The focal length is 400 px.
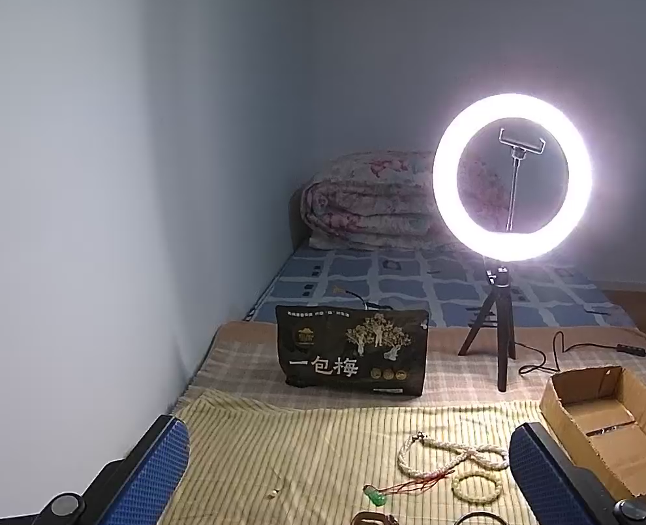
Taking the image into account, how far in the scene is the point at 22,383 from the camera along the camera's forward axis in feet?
1.020

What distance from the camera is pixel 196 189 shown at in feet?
2.333

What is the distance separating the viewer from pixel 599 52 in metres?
1.420

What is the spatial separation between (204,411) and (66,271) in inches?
12.05

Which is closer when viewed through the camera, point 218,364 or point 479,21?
point 218,364

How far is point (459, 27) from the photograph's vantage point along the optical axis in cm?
152.3

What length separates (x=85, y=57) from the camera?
1.255 ft

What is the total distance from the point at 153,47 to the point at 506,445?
2.581ft

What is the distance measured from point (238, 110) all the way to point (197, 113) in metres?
0.211

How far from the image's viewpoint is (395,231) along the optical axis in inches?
54.50

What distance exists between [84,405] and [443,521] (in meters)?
0.448

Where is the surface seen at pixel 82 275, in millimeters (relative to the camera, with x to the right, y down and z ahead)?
(-288, 8, 420)

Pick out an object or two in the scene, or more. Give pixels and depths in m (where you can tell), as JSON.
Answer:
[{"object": "black snack bag", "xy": [352, 351], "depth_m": 0.612}, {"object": "thick white bead necklace", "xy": [449, 459]}, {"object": "pale bead bracelet", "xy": [476, 485]}, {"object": "folded quilt", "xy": [370, 201], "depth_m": 1.358}, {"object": "tiny loose bead", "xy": [271, 493], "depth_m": 0.425}, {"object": "red cord", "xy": [377, 495]}]

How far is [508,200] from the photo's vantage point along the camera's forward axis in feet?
1.869

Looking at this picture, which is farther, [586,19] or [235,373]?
[586,19]

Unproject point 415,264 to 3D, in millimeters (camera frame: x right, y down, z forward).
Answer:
(292, 4, 1254)

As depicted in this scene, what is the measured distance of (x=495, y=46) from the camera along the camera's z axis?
1527 millimetres

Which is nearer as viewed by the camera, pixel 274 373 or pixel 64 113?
pixel 64 113
